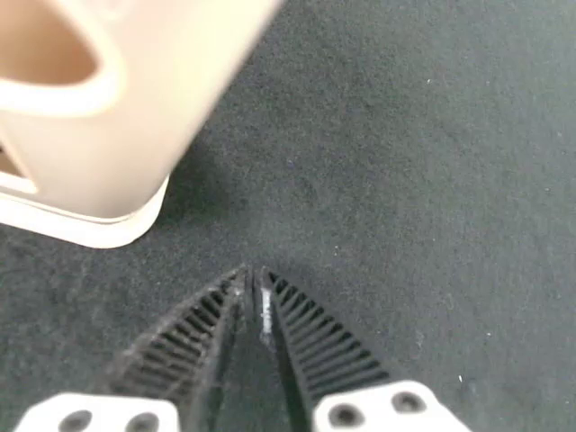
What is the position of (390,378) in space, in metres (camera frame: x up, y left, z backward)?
(-0.035, -0.023, -0.086)

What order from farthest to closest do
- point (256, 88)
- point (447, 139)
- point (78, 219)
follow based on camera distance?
point (447, 139) > point (256, 88) > point (78, 219)

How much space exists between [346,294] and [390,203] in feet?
0.141

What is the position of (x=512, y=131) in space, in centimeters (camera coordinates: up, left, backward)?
(3.9, -11.5, -20.4)

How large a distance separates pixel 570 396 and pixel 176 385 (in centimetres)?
18.9

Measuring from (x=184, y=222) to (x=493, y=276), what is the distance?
13.6 centimetres

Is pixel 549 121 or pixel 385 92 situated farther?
pixel 549 121

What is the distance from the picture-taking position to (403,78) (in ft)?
0.610

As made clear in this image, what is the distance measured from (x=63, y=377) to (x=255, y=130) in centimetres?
10.0

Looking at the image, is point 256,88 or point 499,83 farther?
point 499,83

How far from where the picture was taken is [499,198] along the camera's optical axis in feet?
0.629

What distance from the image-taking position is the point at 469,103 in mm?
198

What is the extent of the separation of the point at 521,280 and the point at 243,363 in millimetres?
135

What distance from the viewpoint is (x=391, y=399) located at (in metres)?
0.079

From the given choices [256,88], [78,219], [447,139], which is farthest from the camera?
[447,139]

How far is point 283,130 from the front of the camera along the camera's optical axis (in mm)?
158

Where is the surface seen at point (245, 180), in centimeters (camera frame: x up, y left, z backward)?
(1.1, 1.3, -14.8)

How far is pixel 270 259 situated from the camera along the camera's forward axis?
0.145 m

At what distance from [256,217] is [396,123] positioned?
0.079 m

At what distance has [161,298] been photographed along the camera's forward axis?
0.129m

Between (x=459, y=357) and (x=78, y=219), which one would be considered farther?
(x=459, y=357)

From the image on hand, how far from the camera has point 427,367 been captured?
16.0 centimetres

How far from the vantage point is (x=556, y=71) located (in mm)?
229
